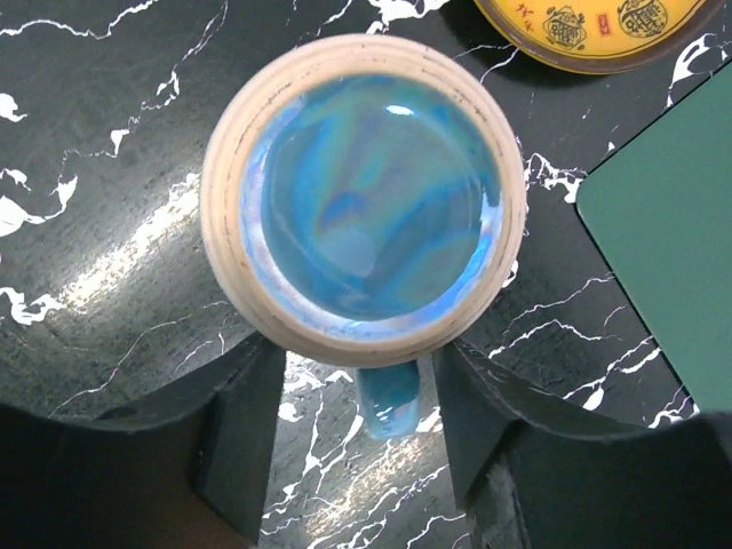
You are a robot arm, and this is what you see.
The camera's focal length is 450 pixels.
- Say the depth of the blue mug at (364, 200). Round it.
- Its depth is about 11 cm.
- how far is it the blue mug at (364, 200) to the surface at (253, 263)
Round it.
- I get 3 cm.
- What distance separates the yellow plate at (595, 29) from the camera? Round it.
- I'd estimate 21 cm.
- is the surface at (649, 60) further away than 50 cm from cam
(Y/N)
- N.
